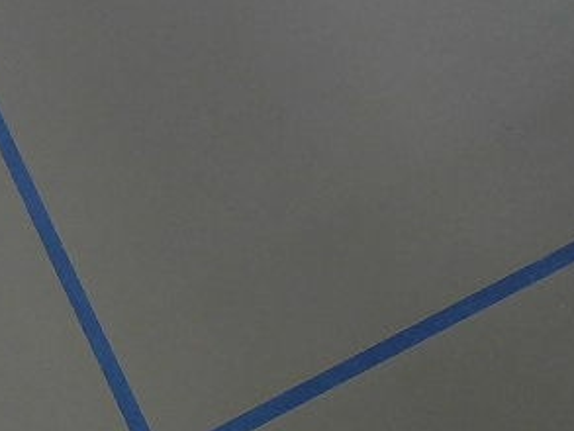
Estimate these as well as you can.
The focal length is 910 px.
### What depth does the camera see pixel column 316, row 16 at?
56.5 cm

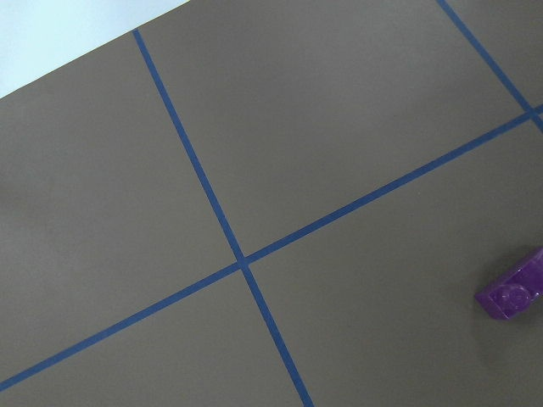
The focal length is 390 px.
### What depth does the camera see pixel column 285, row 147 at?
51.7 cm

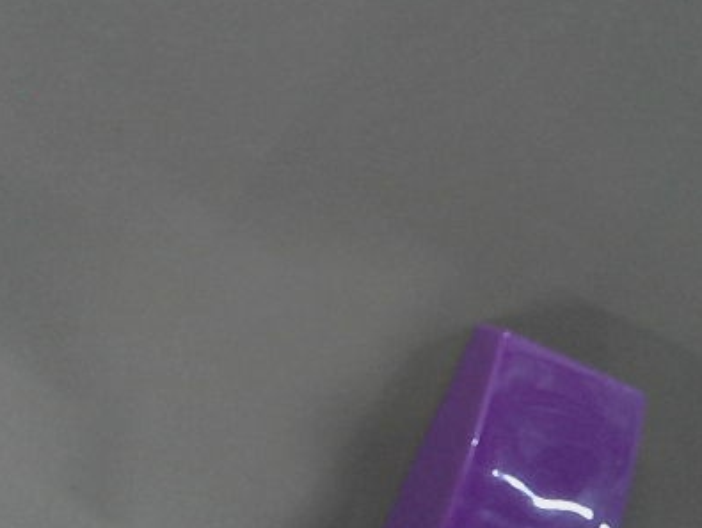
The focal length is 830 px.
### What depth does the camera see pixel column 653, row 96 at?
18.7 cm

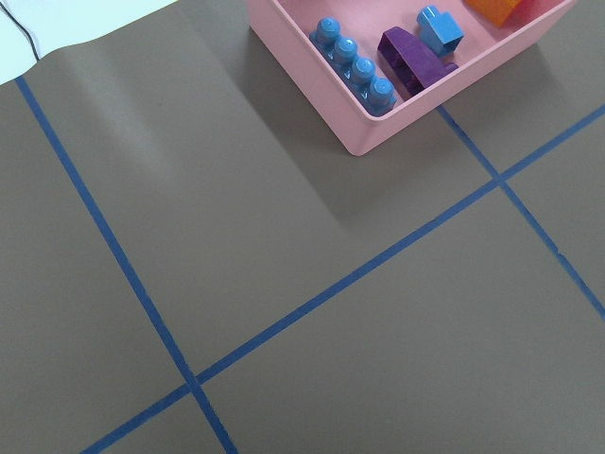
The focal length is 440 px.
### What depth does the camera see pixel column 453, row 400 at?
44.1 cm

